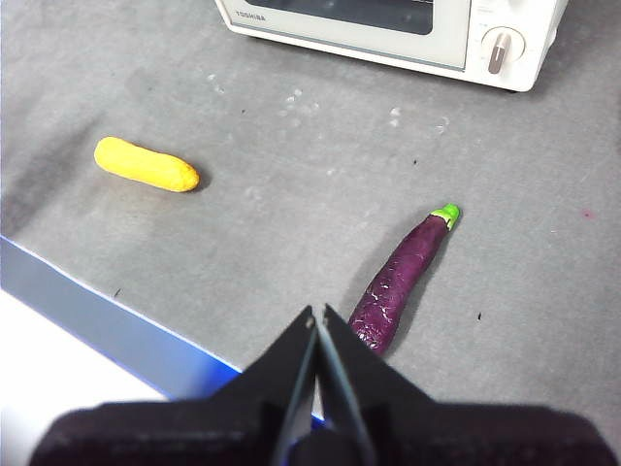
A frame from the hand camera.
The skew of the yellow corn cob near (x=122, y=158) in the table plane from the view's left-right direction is 25°.
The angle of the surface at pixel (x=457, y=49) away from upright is 1°.
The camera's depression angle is 62°.
